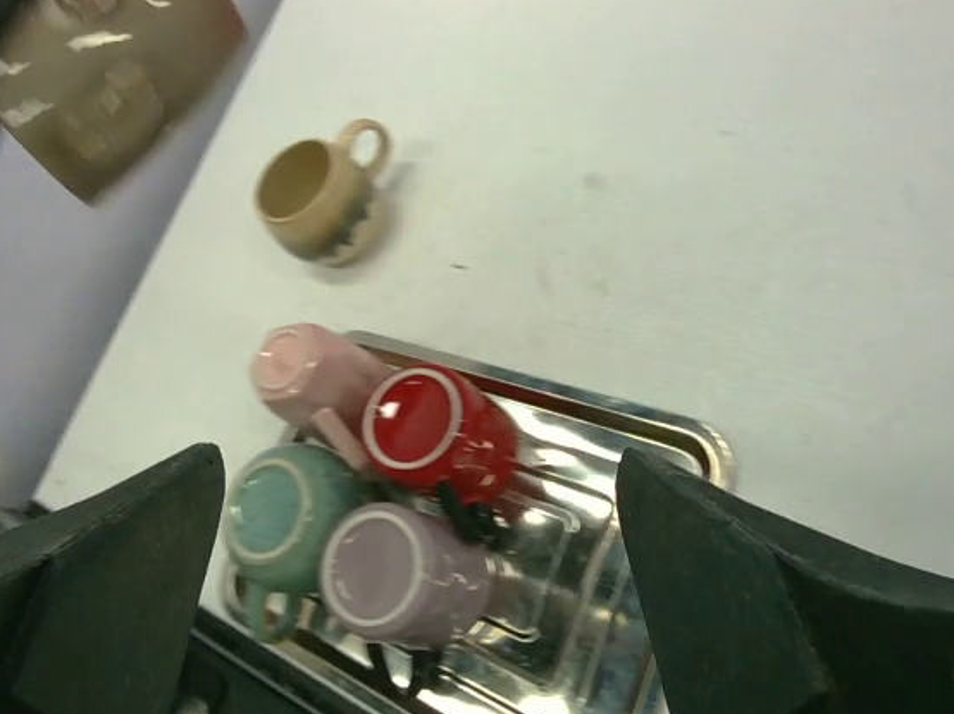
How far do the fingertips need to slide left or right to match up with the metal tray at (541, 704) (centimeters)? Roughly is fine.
right: 7 cm
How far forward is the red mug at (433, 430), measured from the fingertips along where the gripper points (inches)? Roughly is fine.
~7 in
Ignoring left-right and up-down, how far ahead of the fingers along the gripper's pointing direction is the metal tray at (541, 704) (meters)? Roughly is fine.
~0.04 m
